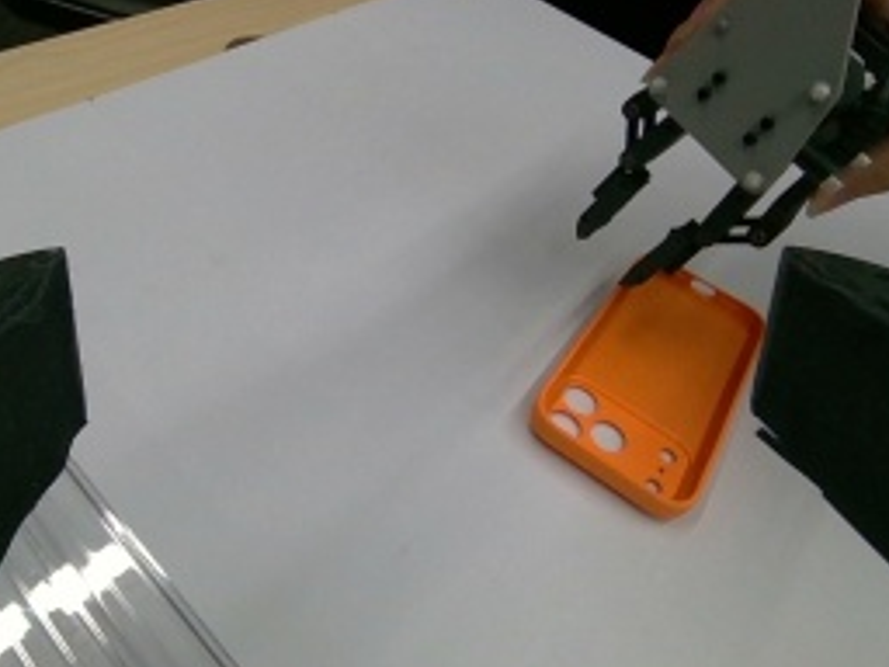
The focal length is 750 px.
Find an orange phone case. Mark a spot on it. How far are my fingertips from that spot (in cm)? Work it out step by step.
Where the fingertips would meet: at (439, 325), depth ≈ 11.2 cm
Orange phone case: at (633, 408), depth ≈ 34.4 cm
Forward = object depth - fingertip depth = 34.4 - 11.2 = 23.2 cm
Right of the fingertips ≈ 11.1 cm
Down from the fingertips ≈ 5.2 cm
Total distance = sqrt(forward^2 + right^2 + down^2) = sqrt(23.2^2 + 11.1^2 + 5.2^2) = 26.2 cm
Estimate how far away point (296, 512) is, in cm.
27.8
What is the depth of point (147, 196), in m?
0.382
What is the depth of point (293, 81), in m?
0.482
